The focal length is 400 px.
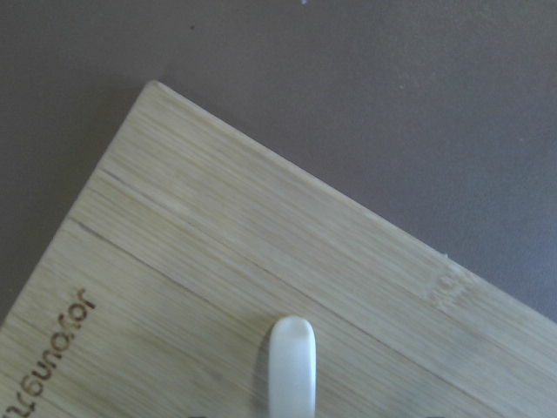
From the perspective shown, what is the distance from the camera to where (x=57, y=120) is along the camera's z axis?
0.17m

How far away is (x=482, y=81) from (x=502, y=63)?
0.01 meters

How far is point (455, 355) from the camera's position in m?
0.16

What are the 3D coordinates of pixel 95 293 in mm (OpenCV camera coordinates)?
(-73, 34, 158)

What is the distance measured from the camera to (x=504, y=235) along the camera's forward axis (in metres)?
0.17

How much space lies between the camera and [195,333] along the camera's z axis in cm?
15.8

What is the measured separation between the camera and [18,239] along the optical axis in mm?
174

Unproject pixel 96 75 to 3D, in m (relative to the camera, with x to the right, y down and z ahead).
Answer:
(-0.079, -0.057, 0.174)

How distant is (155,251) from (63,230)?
0.123 ft

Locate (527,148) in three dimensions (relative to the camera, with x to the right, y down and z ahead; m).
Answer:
(0.107, -0.026, 0.173)

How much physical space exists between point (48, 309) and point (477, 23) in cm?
21.4

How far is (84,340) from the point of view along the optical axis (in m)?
0.16

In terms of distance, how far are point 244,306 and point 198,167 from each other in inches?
2.26

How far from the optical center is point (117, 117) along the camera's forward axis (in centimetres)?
17.4

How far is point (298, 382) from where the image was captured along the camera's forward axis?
5.69 inches

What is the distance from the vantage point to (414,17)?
0.17m

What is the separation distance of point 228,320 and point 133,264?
4.3 cm
